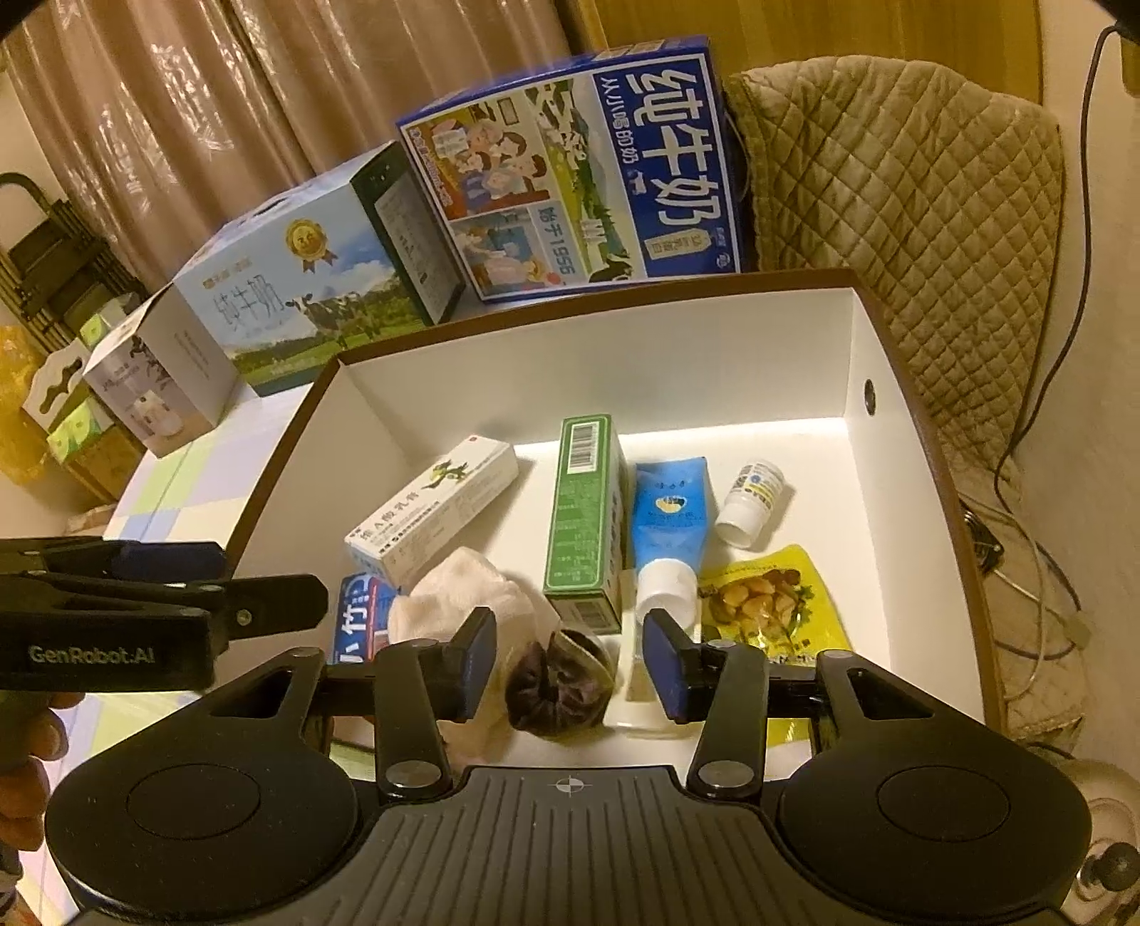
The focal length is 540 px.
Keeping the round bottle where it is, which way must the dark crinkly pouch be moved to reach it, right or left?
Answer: Right.
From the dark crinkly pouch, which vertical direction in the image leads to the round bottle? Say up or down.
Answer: Up.
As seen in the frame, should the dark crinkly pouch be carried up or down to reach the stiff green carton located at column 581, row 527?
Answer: Up.
